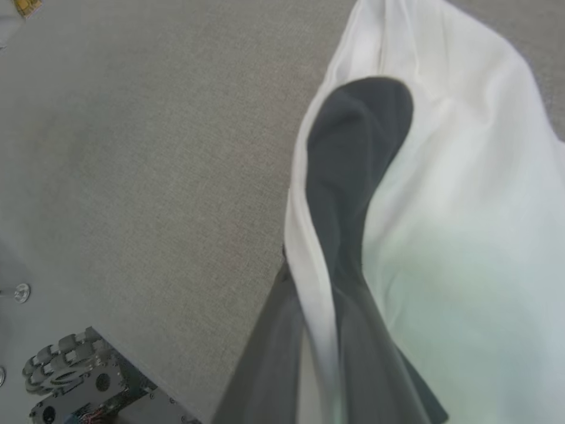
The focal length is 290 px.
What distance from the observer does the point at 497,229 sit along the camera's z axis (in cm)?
15.0

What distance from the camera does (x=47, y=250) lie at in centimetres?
26.5

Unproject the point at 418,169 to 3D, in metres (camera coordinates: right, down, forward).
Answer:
(0.081, -0.025, 0.166)

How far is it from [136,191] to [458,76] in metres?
0.254

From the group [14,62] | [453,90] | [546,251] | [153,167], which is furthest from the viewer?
[14,62]

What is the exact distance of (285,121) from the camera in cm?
21.3

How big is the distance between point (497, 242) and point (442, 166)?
0.052 m

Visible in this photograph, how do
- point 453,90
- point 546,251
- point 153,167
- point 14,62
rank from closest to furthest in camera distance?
1. point 546,251
2. point 453,90
3. point 153,167
4. point 14,62

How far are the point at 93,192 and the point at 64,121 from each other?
0.309ft

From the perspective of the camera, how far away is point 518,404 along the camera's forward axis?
13.8 centimetres

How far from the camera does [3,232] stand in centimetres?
28.7

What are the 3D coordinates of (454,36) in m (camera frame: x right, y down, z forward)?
(0.115, -0.117, 0.181)

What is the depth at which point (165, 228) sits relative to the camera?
0.231m

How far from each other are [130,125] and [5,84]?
227 mm

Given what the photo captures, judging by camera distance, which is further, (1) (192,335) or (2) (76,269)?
(2) (76,269)

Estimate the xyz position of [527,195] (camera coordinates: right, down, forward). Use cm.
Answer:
(13.6, -0.9, 14.8)

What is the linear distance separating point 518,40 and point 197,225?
10.32 inches

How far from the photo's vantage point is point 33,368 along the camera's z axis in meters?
0.404

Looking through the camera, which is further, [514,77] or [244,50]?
[244,50]

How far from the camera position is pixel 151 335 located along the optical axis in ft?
0.706

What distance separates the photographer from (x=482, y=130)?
0.163 meters

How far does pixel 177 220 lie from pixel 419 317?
18.1 cm
